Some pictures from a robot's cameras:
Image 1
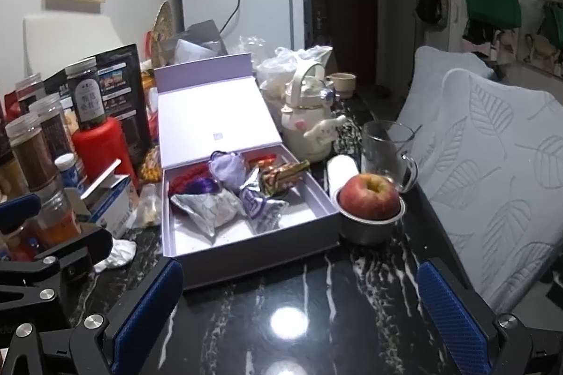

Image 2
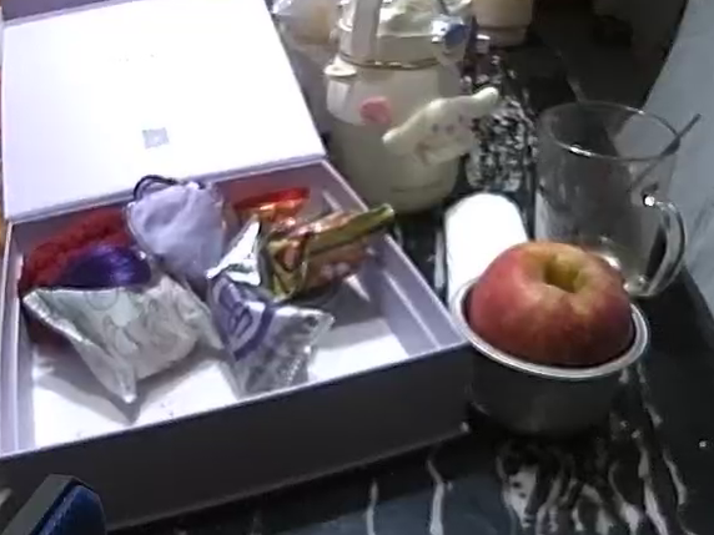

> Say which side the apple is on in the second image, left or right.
right
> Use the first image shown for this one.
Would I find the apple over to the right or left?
right
